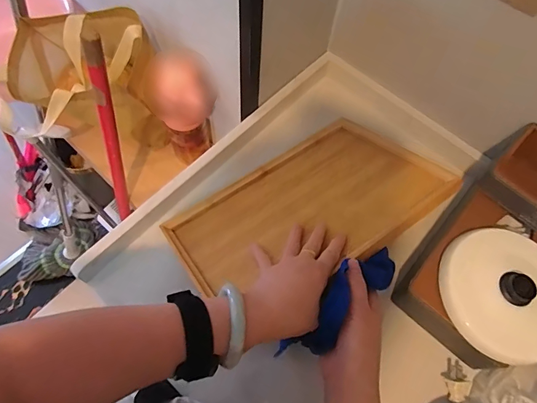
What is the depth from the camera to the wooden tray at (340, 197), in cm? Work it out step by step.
Opposite edges: (199, 291), (424, 158)
Real size across the line of sight ≈ 34.3 cm
Apparent size = √((424 − 199)² + (291 − 158)²) = 261 px
Focal length ≈ 390 px
Distance = focal length × real size ÷ apparent size = 390 × 34.3 ÷ 261 = 51.3 cm
